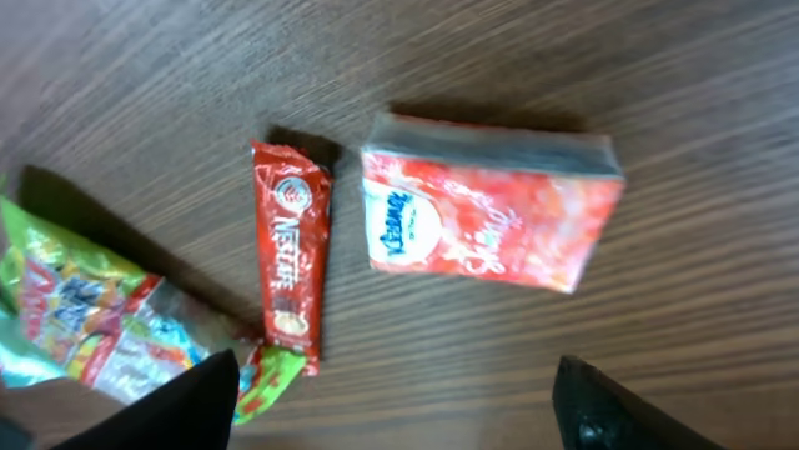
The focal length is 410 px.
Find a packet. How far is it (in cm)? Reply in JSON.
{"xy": [490, 199], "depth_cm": 12.1}
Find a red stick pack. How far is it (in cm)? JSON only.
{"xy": [292, 181], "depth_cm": 15.3}
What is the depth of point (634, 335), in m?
0.185
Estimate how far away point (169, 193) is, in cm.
18.0
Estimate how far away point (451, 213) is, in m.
0.126
